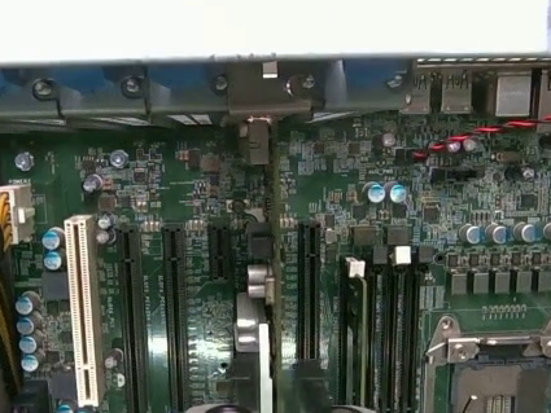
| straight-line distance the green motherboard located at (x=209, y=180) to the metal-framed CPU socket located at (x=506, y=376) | 7 inches. |
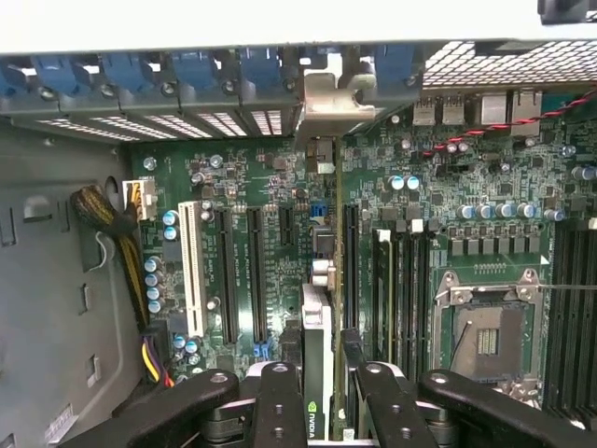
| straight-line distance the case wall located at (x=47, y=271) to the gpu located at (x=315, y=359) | 5 inches. |
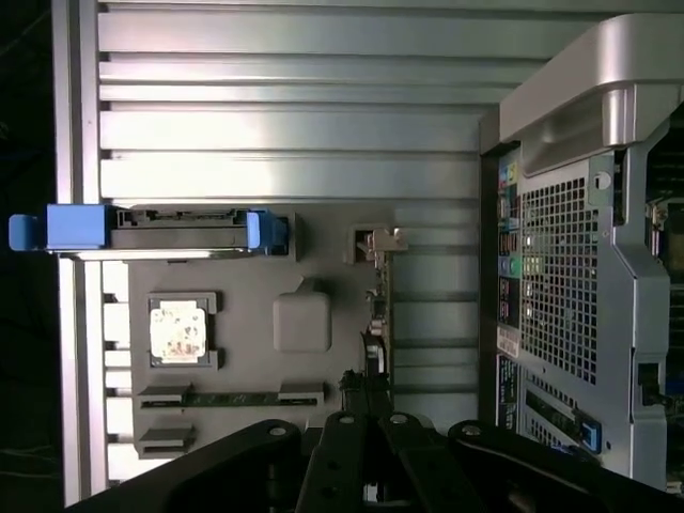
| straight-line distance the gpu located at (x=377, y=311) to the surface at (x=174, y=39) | 11 inches. |
